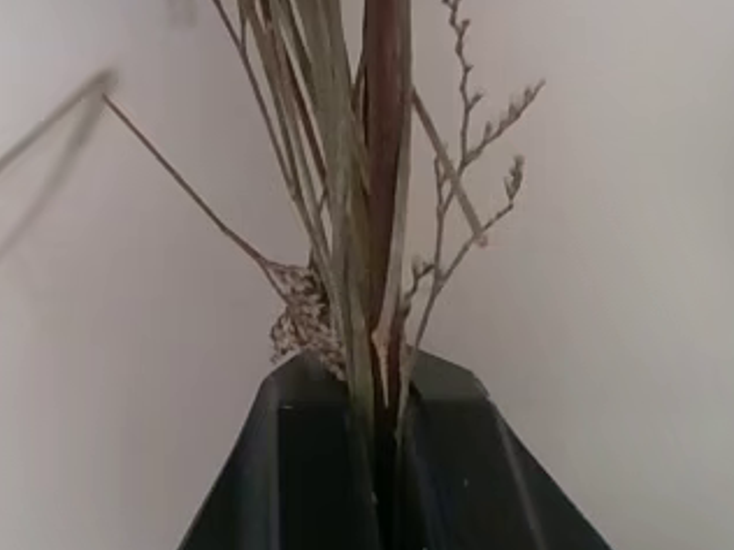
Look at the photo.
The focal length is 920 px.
**From the camera, how far is the point at [421, 432]? Measure in cm. Answer in a sentence.**
That's 7.8 cm.

**From the camera, how far is the point at [333, 235]? Measure in cm. Answer in a sentence.**
That's 8.4 cm.

**From the camera, how far is the point at [379, 261]? Measure in cm. Answer in a sentence.**
That's 8.4 cm.

**From the camera, how far is the point at [40, 237]? Measure in cm. Answer in a sentence.**
That's 12.2 cm.

**From the camera, how far is the point at [702, 300]? Measure in cm. Answer in a sentence.**
That's 11.9 cm.

**From the camera, how far is the point at [398, 175]? Measure in cm. Answer in a sentence.**
That's 8.5 cm.

**Distance between the point at [40, 237] and the point at [421, 432] please
Measure in cm. Tell me briefly.**
Straight line: 6.8 cm.

**How far back from the lens is the point at [328, 272]? Measure in cm. Answer in a sentence.**
That's 8.4 cm.

